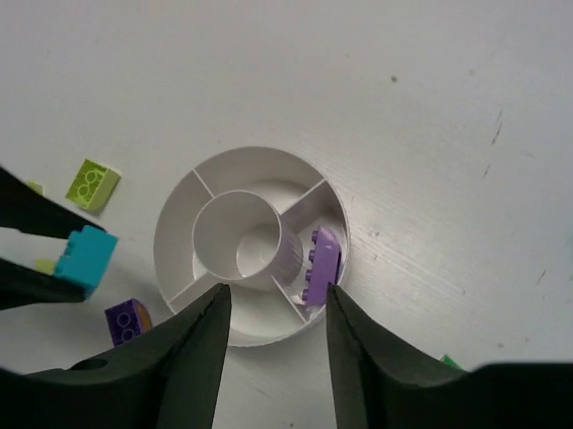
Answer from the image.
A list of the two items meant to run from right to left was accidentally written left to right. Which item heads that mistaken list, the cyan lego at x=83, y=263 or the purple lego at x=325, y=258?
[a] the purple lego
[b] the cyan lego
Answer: b
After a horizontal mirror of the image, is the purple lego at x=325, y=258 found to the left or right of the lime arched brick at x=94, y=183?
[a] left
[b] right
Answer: a
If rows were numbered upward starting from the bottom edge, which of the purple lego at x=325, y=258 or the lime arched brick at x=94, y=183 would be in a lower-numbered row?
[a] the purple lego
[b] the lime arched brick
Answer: a
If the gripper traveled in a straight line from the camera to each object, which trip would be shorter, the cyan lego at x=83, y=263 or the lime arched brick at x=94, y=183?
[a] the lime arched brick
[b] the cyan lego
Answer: b
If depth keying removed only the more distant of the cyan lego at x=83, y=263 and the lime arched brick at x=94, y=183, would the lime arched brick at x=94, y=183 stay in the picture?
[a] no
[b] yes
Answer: a
